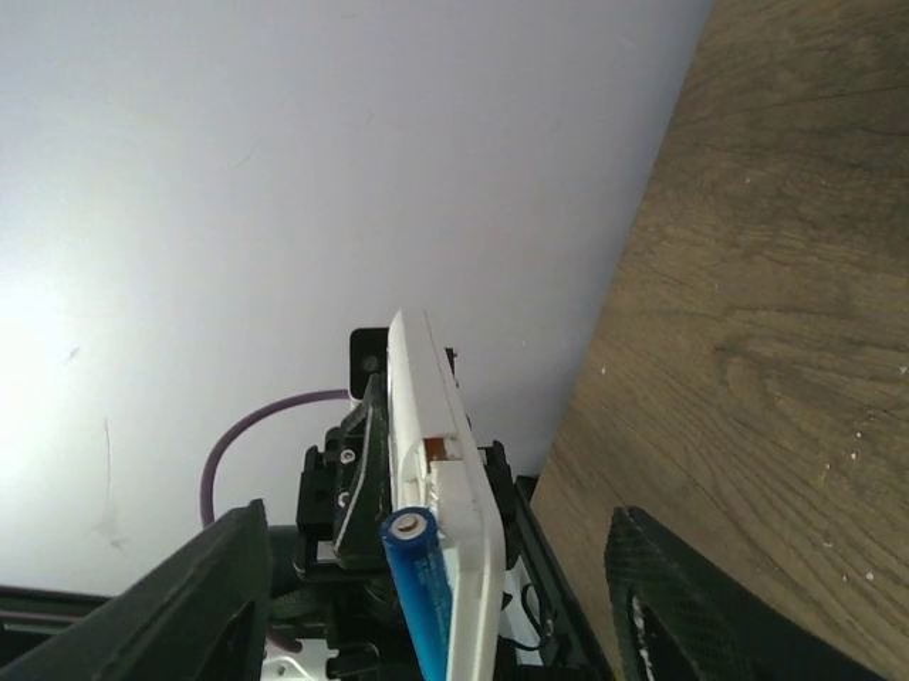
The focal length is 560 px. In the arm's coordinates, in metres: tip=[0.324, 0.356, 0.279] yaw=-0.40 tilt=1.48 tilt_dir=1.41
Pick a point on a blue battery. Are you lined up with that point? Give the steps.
Blue battery: pixel (408, 531)
Where the gripper would land if it went straight down: (474, 543)
Error right in the image ≈ -0.007 m
Error up in the image ≈ 0.005 m
Image right, in the arm's axes = (cos(yaw), sin(yaw)) = (cos(-0.40), sin(-0.40)) = (0.921, -0.389)
Image up, in the arm's axes = (-sin(yaw), cos(yaw)) = (0.389, 0.921)
Move = error right × image right + error up × image up = -0.007 × (0.921, -0.389) + 0.005 × (0.389, 0.921) = (-0.005, 0.007) m
Goal = tip + move = (0.324, 0.356) + (-0.005, 0.007) = (0.319, 0.363) m
Length of the move = √((-0.005)² + 0.007²) = 0.009 m
Lined up (within 0.02 m)? 0.009 < 0.02, so yes
